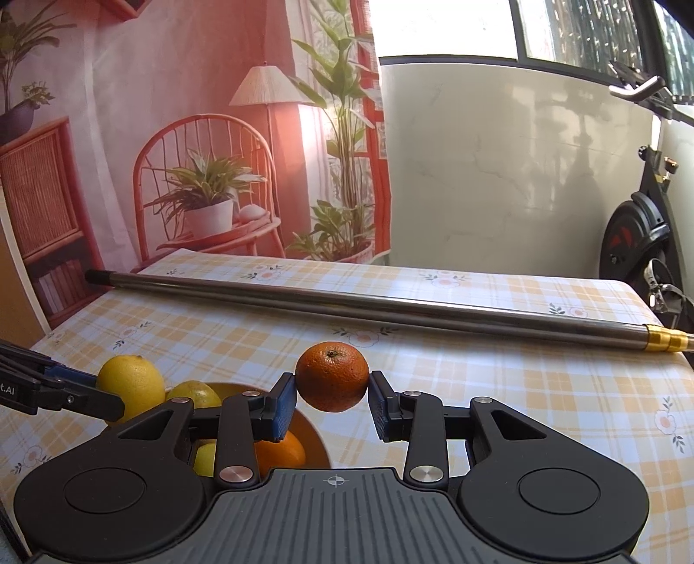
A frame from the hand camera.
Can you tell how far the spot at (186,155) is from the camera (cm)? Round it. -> Its depth is about 71 cm.
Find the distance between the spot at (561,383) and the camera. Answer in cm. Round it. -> Its depth is about 24 cm.
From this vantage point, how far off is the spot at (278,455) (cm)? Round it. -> Maybe 18 cm.
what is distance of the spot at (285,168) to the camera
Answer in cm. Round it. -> About 90 cm from the camera.
